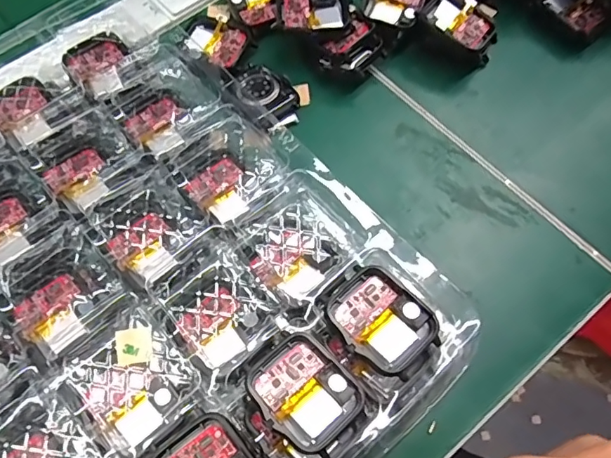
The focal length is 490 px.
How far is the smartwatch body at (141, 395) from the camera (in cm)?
21.3
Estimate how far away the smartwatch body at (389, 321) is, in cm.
21.2
